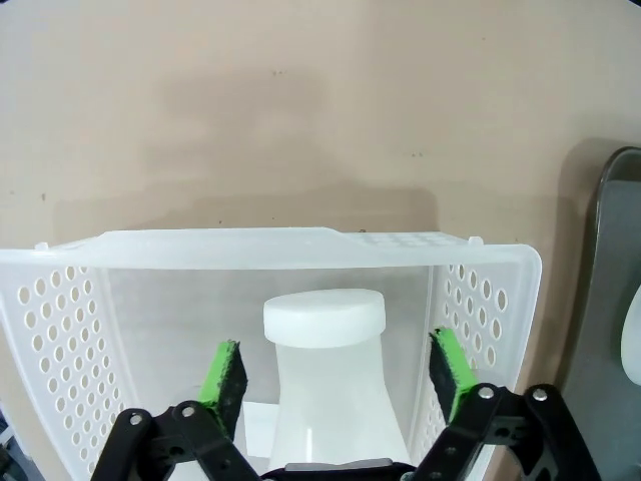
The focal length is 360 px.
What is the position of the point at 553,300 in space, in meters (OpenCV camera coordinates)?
(0.140, 0.033, 0.186)

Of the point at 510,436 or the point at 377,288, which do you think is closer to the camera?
the point at 510,436

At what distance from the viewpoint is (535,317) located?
0.19 meters

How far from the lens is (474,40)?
153mm

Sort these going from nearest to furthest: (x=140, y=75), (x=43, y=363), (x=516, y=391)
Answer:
(x=43, y=363)
(x=140, y=75)
(x=516, y=391)

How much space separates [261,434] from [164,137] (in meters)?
0.18

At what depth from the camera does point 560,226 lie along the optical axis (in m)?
0.17

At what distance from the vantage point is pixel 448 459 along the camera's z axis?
7.6cm

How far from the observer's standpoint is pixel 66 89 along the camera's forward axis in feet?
0.52

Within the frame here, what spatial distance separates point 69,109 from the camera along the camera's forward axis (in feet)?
0.52

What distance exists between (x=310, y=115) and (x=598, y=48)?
0.602 ft

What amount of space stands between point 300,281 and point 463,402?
10.2 centimetres

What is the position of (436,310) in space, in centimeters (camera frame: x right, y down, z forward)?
(6.1, 3.4, 18.2)

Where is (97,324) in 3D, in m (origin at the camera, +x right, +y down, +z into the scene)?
(-0.126, 0.045, 0.176)

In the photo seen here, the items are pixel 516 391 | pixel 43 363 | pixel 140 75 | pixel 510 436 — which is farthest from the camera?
pixel 516 391

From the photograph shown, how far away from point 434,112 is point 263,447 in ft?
0.72

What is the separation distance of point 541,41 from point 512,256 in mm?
140

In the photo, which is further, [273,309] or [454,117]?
[454,117]

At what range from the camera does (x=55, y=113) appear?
6.30 inches

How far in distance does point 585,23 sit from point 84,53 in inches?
11.54

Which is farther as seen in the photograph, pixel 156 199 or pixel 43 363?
pixel 156 199

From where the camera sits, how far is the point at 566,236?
0.18 metres

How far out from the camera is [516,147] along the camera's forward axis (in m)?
0.17
